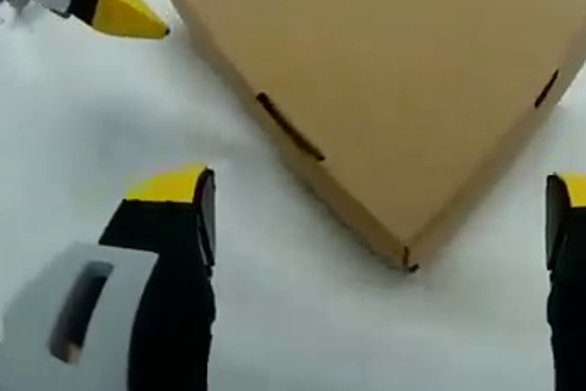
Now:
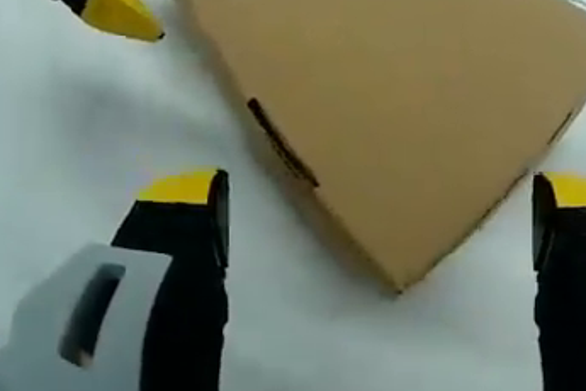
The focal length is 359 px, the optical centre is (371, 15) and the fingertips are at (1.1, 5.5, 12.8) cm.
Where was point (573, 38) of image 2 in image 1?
[557, 7]
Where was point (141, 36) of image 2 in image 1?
[145, 34]
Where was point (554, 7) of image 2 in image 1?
out of view
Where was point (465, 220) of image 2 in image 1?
[460, 177]
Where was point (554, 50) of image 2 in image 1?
[533, 18]
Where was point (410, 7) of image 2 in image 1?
out of view
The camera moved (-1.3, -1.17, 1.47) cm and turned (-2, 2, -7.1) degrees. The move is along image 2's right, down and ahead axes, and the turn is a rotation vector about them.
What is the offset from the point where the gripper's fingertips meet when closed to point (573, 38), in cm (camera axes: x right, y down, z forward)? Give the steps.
Match in image 1: (557, 7)
Lens distortion: too large to triangulate
Estimated depth: about 14.6 cm
Right of the camera: about 9.3 cm
Down from the camera: about 1.0 cm
From the fingertips = (right, down, depth) - fingertips = (9.3, 1.0, 14.6) - (1.1, 5.5, 12.8) = (8.2, -4.5, 1.8) cm
Between the fingers? no
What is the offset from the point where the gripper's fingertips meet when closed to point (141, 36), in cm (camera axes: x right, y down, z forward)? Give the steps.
Match in image 1: (145, 34)
Lens distortion: too large to triangulate
Estimated depth: about 16.4 cm
Right of the camera: about -12.3 cm
Down from the camera: about 1.1 cm
From the fingertips = (right, down, depth) - fingertips = (-12.3, 1.1, 16.4) - (1.1, 5.5, 12.8) = (-13.4, -4.4, 3.6) cm
Between the fingers? no
